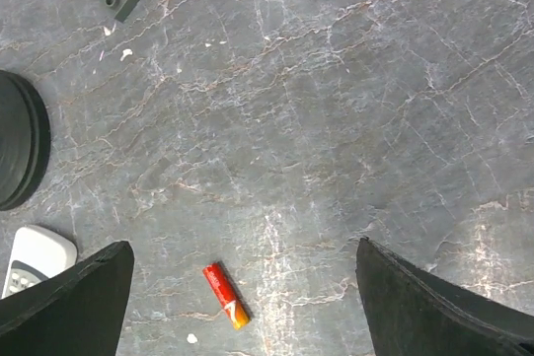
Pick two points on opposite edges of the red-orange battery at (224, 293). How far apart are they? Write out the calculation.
Physical span ≈ 4.2 cm
Opposite edges: (209, 265), (242, 325)
Span in the image = √((242 − 209)² + (325 − 265)²) = 68 px
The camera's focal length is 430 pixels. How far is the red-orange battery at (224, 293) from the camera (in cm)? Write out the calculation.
Distance = focal length × physical span ÷ span in the image = 430 × 4.2 ÷ 68 = 26.6 cm
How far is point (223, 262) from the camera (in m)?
0.274
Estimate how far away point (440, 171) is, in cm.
22.3
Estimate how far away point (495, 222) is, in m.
0.214
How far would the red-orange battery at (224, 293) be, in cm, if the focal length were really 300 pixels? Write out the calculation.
Distance = focal length × physical span ÷ span in the image = 300 × 4.2 ÷ 68 = 18.5 cm
